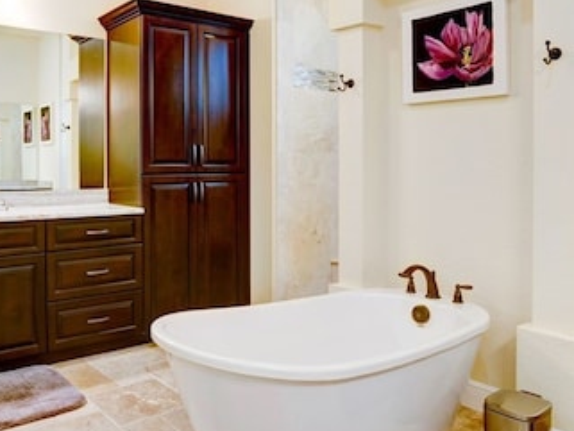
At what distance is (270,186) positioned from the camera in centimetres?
399

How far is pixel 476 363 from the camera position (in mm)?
2867

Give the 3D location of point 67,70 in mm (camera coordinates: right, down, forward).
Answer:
(-1500, -986, 3644)

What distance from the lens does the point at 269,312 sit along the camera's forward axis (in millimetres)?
2509

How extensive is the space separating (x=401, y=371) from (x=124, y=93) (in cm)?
257

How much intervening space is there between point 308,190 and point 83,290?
1724 millimetres

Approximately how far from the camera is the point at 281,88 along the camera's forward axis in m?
3.84

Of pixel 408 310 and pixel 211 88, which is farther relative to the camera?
pixel 211 88

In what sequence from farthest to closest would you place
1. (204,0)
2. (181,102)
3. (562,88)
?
(204,0) → (181,102) → (562,88)

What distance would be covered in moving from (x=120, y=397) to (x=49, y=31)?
236 cm

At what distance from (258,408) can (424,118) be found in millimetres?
1758

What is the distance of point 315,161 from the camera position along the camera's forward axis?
13.6ft

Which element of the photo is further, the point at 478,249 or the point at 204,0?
the point at 204,0

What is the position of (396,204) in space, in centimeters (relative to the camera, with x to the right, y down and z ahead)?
(58, -7, 308)

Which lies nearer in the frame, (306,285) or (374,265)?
(374,265)

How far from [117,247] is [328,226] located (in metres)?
1.62

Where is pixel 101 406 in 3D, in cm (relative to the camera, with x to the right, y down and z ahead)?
(-90, 91, 272)

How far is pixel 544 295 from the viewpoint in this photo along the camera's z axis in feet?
7.83

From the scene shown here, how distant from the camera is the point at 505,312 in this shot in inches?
107

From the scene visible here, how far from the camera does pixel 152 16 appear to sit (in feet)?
11.1

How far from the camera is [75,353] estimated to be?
10.8 ft

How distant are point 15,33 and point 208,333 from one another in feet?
8.13

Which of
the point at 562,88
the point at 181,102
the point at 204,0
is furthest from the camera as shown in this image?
the point at 204,0
